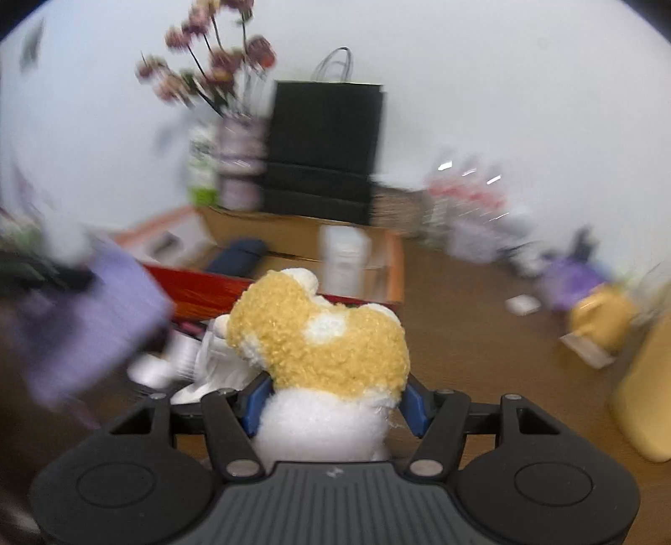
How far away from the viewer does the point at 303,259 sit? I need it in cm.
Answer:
Close to 50.1 cm.
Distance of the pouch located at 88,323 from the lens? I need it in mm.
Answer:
The depth is 177 mm.
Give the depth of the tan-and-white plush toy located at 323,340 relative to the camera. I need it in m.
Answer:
About 0.120 m from the camera.
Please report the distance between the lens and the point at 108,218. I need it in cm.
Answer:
Maybe 100.6 cm.
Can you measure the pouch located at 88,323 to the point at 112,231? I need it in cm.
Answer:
About 117.0 cm, straight-line.
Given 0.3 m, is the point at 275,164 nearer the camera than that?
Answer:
no
